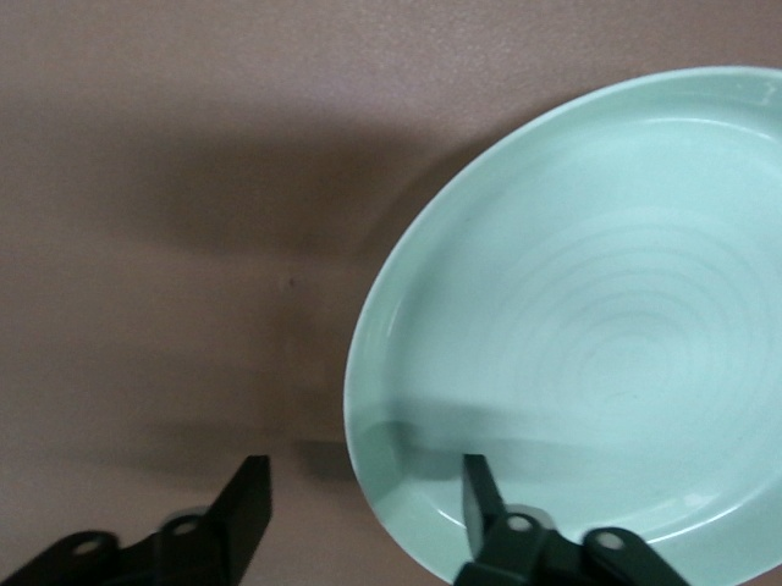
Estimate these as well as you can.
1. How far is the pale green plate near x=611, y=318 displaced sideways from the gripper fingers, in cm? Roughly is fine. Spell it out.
Right eight centimetres.
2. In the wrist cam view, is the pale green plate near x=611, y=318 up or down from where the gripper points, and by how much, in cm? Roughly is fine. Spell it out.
Up six centimetres.
